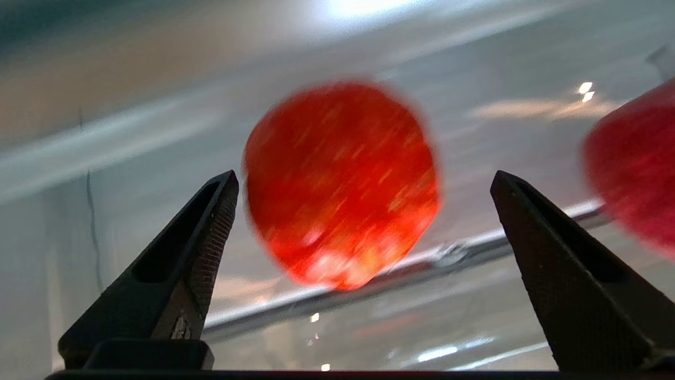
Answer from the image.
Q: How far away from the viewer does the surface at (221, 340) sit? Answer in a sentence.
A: Relative to the camera, the surface at (221, 340) sits at a depth of 23.1 cm.
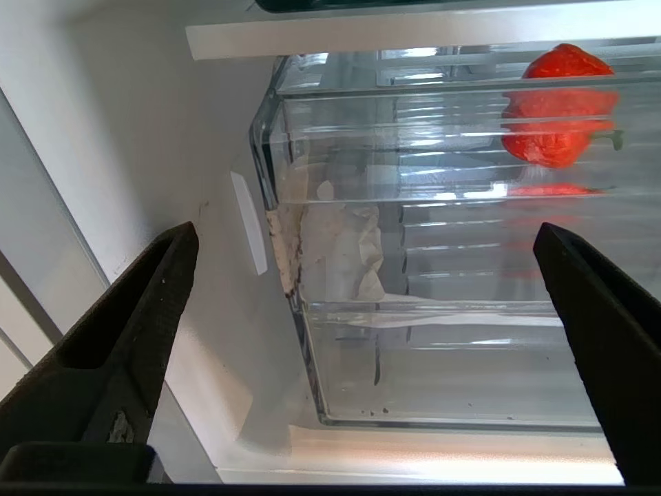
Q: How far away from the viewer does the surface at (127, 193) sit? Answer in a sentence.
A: Relative to the camera, the surface at (127, 193) sits at a depth of 11.2 cm.
